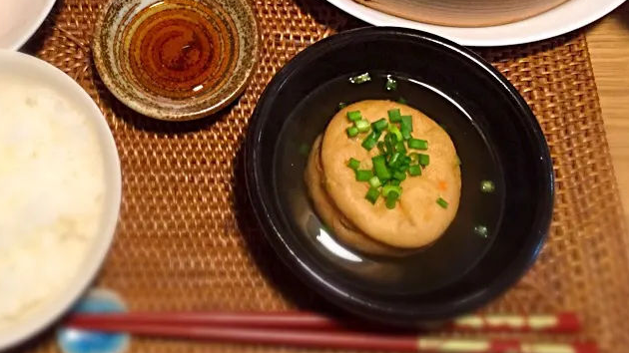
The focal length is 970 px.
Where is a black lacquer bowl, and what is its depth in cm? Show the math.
Location: (482, 154)
Edges: (273, 79), (530, 264)
Apparent size = √((530 - 273)² + (264 - 79)²) = 317 px
Actual size ≈ 12.9 cm
Depth = focal length × actual size / apparent size = 970 × 12.9 / 317 = 39.5 cm
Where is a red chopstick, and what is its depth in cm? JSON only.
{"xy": [350, 342], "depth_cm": 37.0}
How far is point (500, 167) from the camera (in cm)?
40.2
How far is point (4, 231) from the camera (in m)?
0.355
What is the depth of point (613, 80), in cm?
44.6
